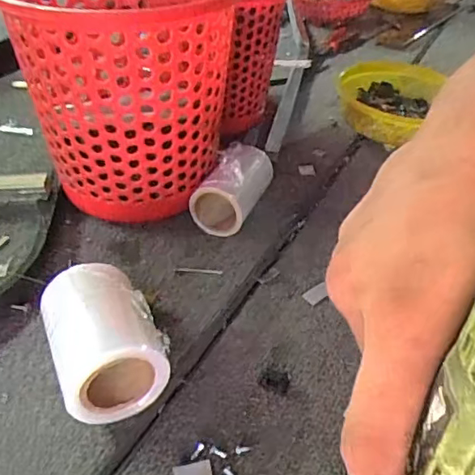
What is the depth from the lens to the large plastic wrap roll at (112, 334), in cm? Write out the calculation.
Edge pixels: (87, 263), (128, 419)
Physical span parallel to the image plane: about 12.8 cm
Span in the image = sqrt((128 - 87)^2 + (419 - 263)^2) = 161 px
Focal length: about 560 px
Depth = focal length * physical span / span in the image = 560 * 12.8 / 161 = 44.5 cm
